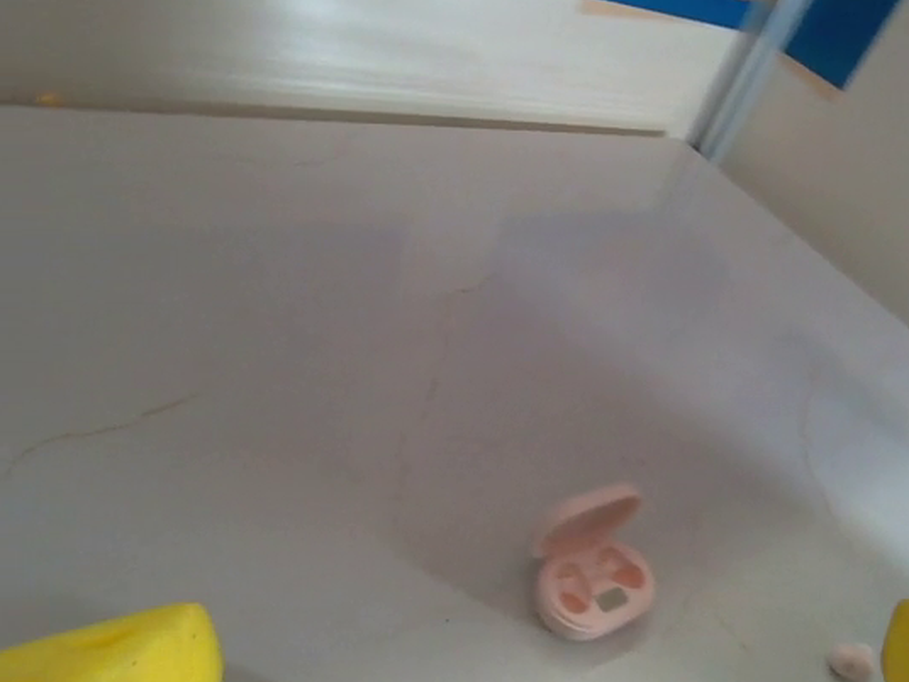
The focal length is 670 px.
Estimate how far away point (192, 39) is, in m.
0.488
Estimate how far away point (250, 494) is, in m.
0.295
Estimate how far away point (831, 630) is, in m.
0.352
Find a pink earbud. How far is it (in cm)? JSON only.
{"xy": [853, 664], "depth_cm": 33.7}
